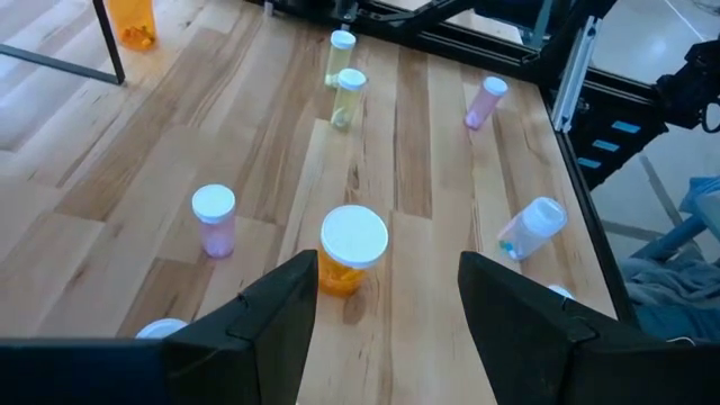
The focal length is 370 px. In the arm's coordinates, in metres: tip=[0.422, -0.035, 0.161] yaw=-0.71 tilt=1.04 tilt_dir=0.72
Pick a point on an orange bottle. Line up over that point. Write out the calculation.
Orange bottle: at (351, 250)
Where the gripper would land: (318, 393)
Error right in the image ≈ 0.007 m
Error up in the image ≈ 0.070 m
Image right, in the arm's axes = (cos(yaw), sin(yaw)) = (cos(-0.71), sin(-0.71)) = (0.758, -0.652)
Image up, in the arm's axes = (-sin(yaw), cos(yaw)) = (0.652, 0.758)
Move = error right * image right + error up * image up = 0.007 * (0.758, -0.652) + 0.070 * (0.652, 0.758) = (0.051, 0.048) m
Goal = tip + move = (0.422, -0.035) + (0.051, 0.048) = (0.473, 0.013) m
Length of the move = sqrt(0.051^2 + 0.048^2) = 0.070 m
Lined up before the move (within 0.02 m)? 0.070 >= 0.02, so no
